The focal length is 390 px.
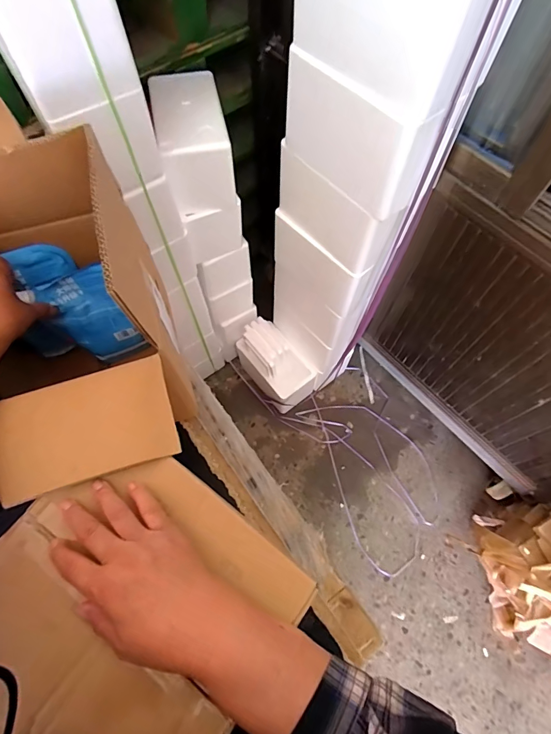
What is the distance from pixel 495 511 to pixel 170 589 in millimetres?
1319

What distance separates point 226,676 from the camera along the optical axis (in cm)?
27.7

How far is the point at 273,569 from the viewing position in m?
0.353

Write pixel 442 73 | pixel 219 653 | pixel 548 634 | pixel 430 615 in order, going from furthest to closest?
pixel 430 615 → pixel 548 634 → pixel 442 73 → pixel 219 653

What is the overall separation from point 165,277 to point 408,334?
0.698 m

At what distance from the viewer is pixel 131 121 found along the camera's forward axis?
0.609 m

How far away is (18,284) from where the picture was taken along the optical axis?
541mm

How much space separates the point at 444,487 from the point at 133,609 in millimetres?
1312

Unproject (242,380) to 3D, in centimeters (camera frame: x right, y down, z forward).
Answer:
(-13.2, 5.4, 154.0)

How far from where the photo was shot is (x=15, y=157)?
0.421 metres

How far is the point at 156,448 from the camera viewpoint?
393 mm

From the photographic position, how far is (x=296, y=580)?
34.7 cm

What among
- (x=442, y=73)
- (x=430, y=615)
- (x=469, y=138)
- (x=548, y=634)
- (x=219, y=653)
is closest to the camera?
(x=219, y=653)

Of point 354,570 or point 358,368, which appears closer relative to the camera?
point 354,570

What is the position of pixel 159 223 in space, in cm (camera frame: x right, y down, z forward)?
(-23.7, -29.4, 79.9)

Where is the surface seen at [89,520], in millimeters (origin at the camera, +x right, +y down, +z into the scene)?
(-159, 131, 332)

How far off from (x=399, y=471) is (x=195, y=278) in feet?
3.206

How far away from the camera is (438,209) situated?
810 mm

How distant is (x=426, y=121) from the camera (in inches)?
22.46

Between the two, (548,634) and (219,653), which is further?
(548,634)

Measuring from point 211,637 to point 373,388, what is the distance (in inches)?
51.70

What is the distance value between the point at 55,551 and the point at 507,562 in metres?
1.165
